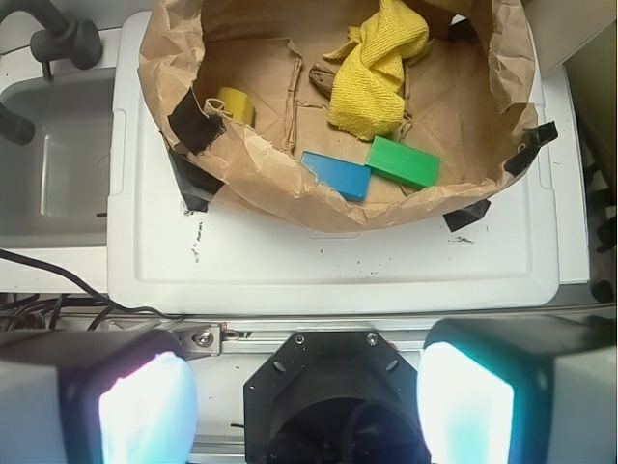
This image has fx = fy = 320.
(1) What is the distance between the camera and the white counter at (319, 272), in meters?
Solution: 0.280 meters
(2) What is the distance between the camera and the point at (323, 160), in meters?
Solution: 0.270 meters
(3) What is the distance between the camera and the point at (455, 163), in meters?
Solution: 0.280 meters
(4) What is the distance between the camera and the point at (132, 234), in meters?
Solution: 0.284 meters
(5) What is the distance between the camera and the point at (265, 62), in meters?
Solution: 0.287 meters
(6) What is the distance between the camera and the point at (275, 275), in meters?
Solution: 0.280 meters
